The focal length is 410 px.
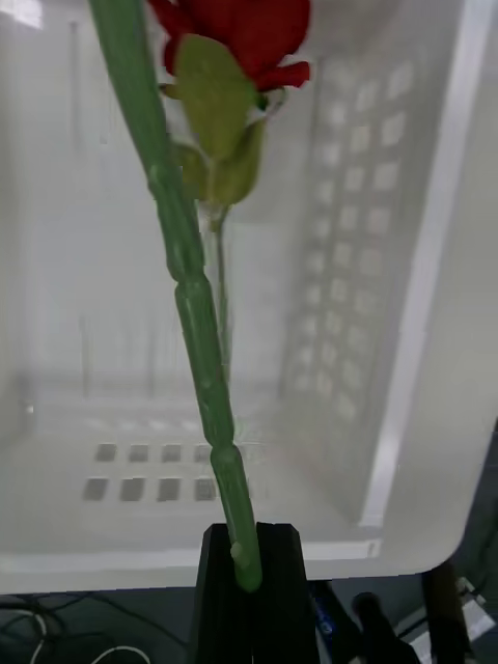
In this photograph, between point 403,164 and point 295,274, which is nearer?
point 403,164

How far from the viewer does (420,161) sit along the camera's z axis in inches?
8.15

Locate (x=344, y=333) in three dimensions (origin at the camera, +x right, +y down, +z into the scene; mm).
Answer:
(71, 0, 287)

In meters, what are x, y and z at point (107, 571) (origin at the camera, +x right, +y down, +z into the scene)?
(-0.084, 0.146, 0.248)

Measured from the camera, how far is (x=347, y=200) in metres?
0.28

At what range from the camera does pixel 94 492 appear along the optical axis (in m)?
0.27

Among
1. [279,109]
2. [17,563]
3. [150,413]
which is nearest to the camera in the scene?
[17,563]

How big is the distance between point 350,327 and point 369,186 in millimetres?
92

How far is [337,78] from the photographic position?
27.4 centimetres

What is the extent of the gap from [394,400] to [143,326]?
0.597ft

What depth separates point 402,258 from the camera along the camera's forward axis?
224mm

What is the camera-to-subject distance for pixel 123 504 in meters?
0.27

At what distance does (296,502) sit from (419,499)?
7.11 inches

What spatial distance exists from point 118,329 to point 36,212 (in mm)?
96

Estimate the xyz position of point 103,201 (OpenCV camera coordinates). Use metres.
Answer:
(-0.095, -0.089, 0.274)

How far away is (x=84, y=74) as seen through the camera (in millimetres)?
249

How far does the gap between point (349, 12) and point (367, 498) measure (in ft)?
0.99

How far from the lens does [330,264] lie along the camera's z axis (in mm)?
305

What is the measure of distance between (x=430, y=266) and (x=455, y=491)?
286 mm

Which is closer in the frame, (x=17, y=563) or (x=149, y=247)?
(x=17, y=563)

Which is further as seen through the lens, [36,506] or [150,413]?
[150,413]

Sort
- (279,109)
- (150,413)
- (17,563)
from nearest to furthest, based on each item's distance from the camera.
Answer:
(17,563), (279,109), (150,413)

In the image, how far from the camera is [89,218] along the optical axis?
0.28 meters
